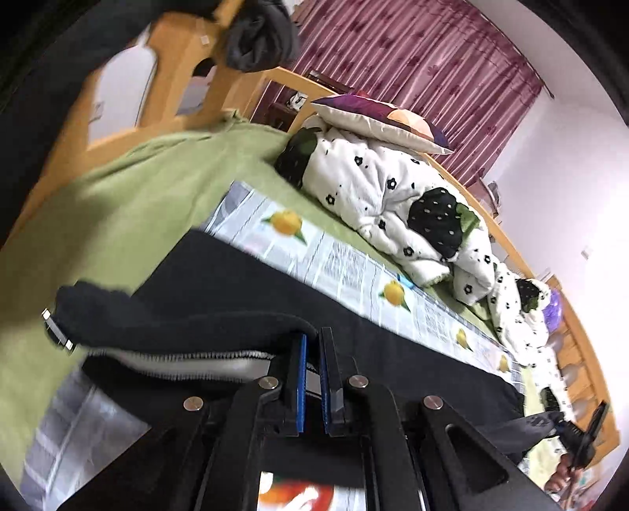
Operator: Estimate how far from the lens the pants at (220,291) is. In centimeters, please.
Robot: 25
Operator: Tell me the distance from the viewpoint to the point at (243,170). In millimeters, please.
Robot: 496
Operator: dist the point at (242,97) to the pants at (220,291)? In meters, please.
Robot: 0.77
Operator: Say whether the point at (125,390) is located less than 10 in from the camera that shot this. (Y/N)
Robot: Y
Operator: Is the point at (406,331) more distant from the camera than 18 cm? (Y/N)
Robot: Y
